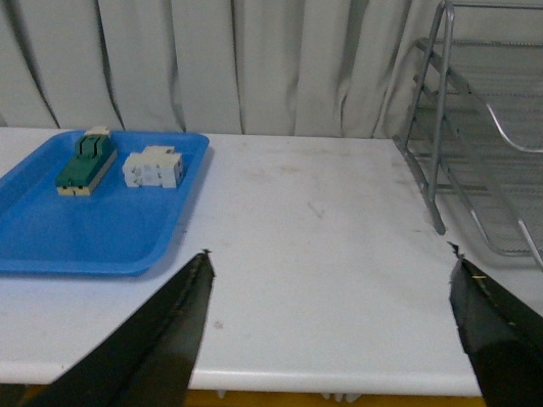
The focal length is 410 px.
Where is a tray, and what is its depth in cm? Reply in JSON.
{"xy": [34, 236], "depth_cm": 49.6}
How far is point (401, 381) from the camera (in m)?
0.35
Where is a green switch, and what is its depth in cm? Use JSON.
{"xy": [86, 163], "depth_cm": 58.1}
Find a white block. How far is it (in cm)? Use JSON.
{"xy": [153, 169], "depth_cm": 57.2}
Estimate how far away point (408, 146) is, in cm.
71.8
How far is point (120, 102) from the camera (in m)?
0.71
